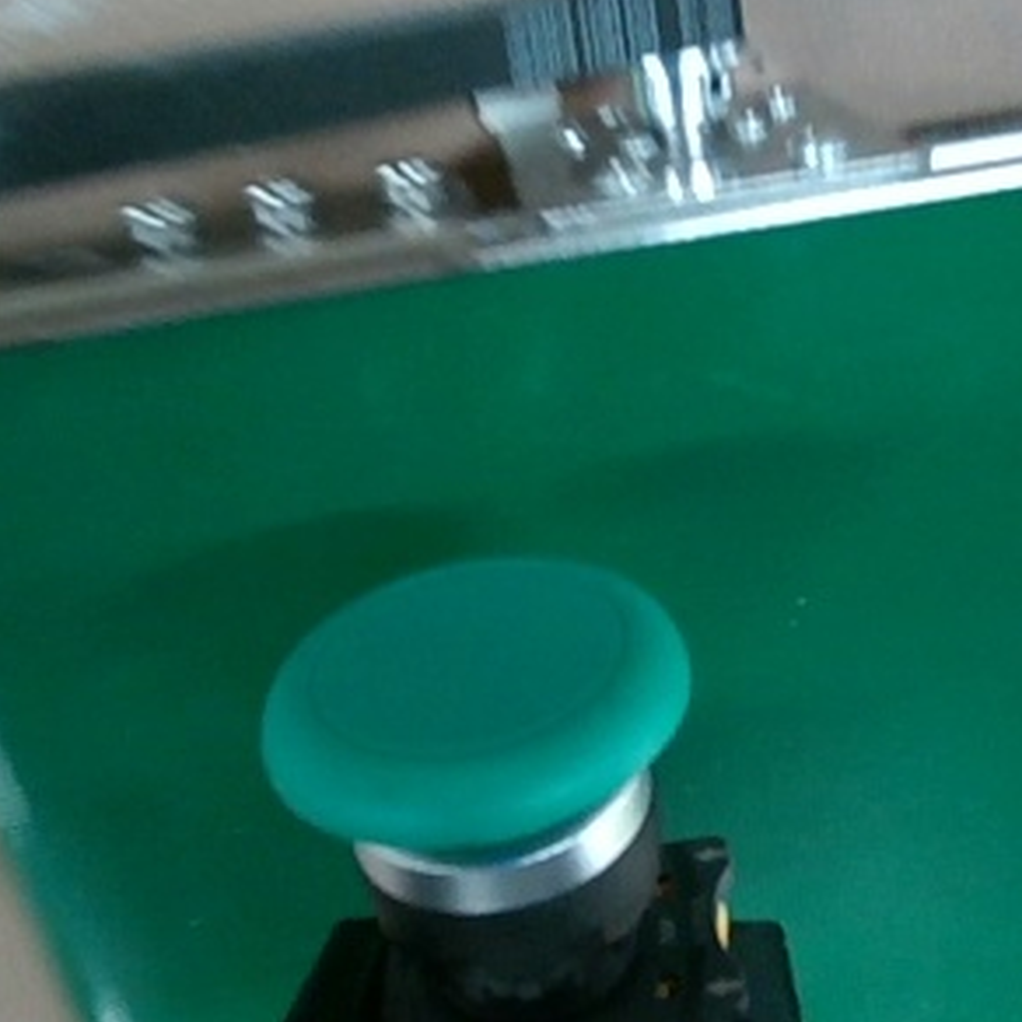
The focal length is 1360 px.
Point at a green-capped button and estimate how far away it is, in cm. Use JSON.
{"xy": [474, 705], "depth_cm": 12.2}
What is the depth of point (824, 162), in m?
0.16
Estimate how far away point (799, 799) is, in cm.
19.3
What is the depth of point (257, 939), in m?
0.19
